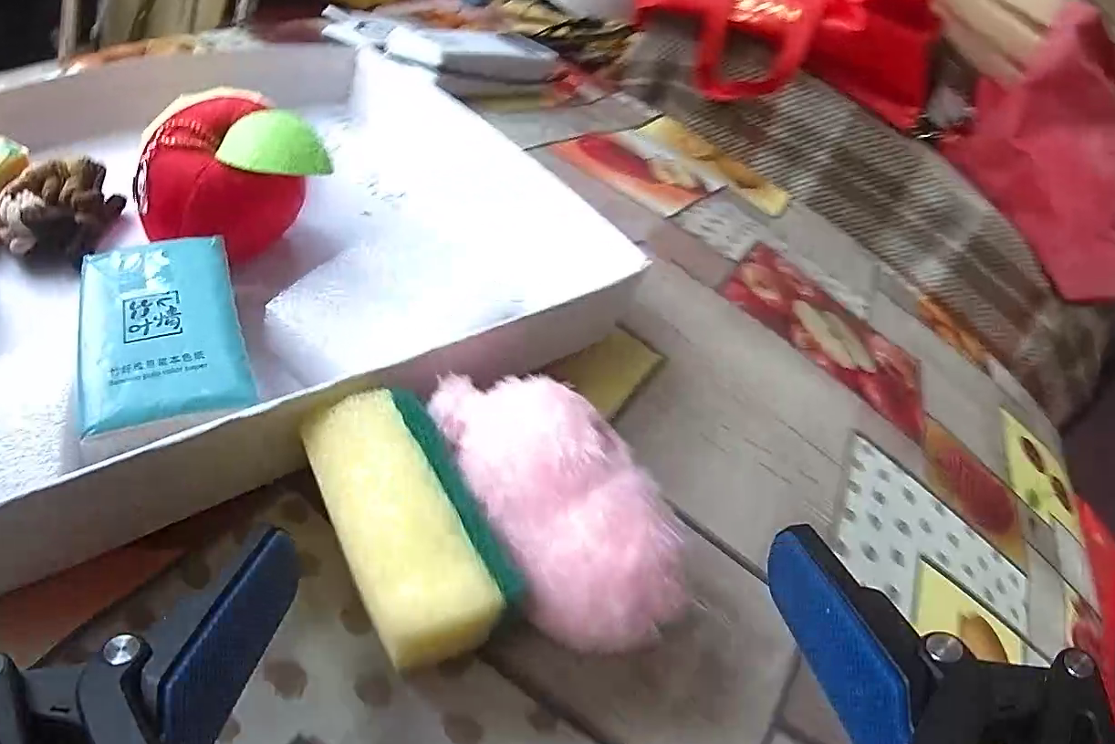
To grasp the pink plush toy, what opening width is needed?
3.3 cm
How far into the scene is the pink plush toy, counting from the camera?
11.1 cm
Work out how far the teal tissue pack is from the camera's viewpoint.
12.3 cm
